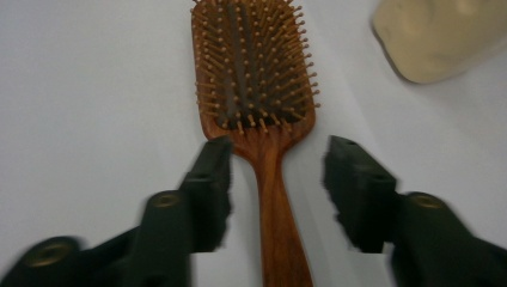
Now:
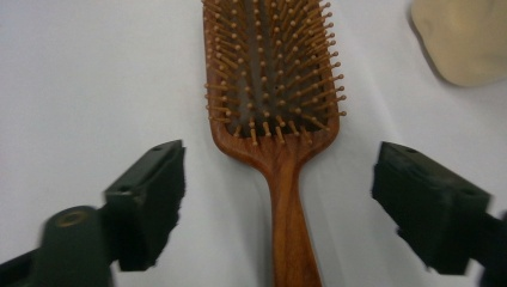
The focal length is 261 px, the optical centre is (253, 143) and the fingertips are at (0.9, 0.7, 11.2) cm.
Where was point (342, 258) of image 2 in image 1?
[323, 237]
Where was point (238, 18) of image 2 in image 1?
[223, 25]
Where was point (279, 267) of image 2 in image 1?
[267, 243]
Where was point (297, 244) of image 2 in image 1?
[282, 222]
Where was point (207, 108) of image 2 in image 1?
[197, 103]
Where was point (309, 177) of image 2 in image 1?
[291, 164]
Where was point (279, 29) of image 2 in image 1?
[259, 33]
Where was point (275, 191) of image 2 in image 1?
[261, 176]
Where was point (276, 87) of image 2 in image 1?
[259, 84]
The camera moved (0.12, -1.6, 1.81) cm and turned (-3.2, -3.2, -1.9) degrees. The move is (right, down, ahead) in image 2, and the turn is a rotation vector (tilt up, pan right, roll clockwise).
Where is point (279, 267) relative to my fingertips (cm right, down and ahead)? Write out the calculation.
Match in image 1: (267, 243)
Lens distortion: small
Corrected for the turn = (267, 243) rotated by (3.2, 3.2, 1.9) degrees = (278, 228)
Shift in y = 228 − 267 = -39 px
Pixels from centre = 228 − 143 = 85 px
Depth = (focal length × move down − pixels from centre × move ahead) ÷ shift = (261 × (-1.6) − 85 × 1.81) ÷ (-39) = (-417.6 − 153.85) ÷ (-39) = -571.45 ÷ (-39) = 14.7 cm
Right of the camera = (x − centre x) × depth ÷ focal length = (279 − 253) × 14.7 ÷ 261 = 1.5 cm
Down from the camera = (y − centre y) × depth ÷ focal length = (267 − 143) × 14.7 ÷ 261 = 7.0 cm
From the fingertips = (right, down, depth) − fingertips = (1.5, 7.0, 14.7) − (0.9, 0.7, 11.2) = (0.6, 6.3, 3.5) cm
Between the fingers? no
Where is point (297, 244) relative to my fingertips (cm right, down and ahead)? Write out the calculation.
Match in image 1: (282, 222)
Lens distortion: small
Corrected for the turn = (282, 222) rotated by (3.2, 3.2, 1.9) degrees = (294, 208)
Shift in y = 208 − 244 = -36 px
Pixels from centre = 208 − 143 = 65 px
Depth = (focal length × move down − pixels from centre × move ahead) ÷ shift = (261 × (-1.6) − 65 × 1.81) ÷ (-36) = (-417.6 − 117.65) ÷ (-36) = -535.25 ÷ (-36) = 14.9 cm
Right of the camera = (x − centre x) × depth ÷ focal length = (297 − 253) × 14.9 ÷ 261 = 2.5 cm
Down from the camera = (y − centre y) × depth ÷ focal length = (244 − 143) × 14.9 ÷ 261 = 5.8 cm
From the fingertips = (right, down, depth) − fingertips = (2.5, 5.8, 14.9) − (0.9, 0.7, 11.2) = (1.6, 5.1, 3.7) cm
Between the fingers? no
